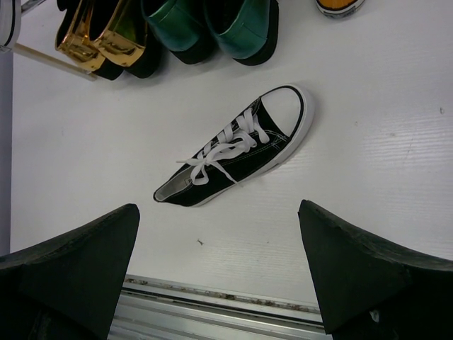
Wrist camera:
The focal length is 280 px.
If the black sneaker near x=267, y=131 tows the orange shoe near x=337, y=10 behind it, which way is the pair heading in the image, left or right? Answer: left
If a pan meant to centre the orange shoe went the wrong way, which edge of the view would the orange shoe drift toward, right or left? Answer: right
